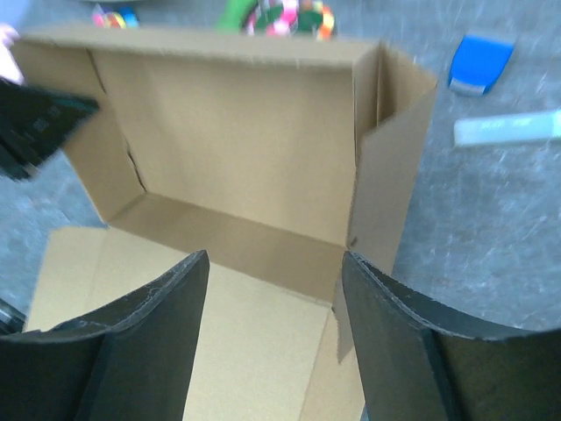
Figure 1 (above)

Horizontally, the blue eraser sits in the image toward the right.
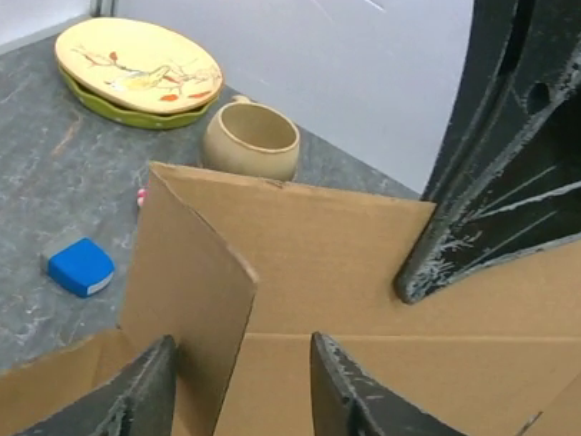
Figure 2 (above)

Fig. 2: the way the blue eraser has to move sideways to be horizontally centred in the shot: right.
